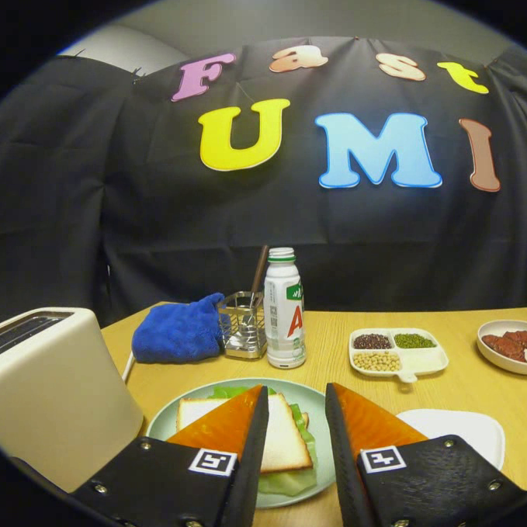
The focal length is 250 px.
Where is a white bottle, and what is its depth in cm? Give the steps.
Pixel: (285, 308)
Opposite edges: (264, 308), (303, 307)
Size in pixels = √((303 - 264)² + (308 - 307)²) = 39 px
True size ≈ 5.6 cm
Distance from the camera = focal length × true size / size in pixels = 250 × 5.6 / 39 = 35.9 cm
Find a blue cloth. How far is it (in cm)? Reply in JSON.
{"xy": [182, 329], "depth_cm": 39.8}
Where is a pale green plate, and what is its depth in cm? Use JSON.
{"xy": [165, 422], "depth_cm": 20.6}
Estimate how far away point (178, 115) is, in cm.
63.9
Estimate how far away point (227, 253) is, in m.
0.738
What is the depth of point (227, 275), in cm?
75.6
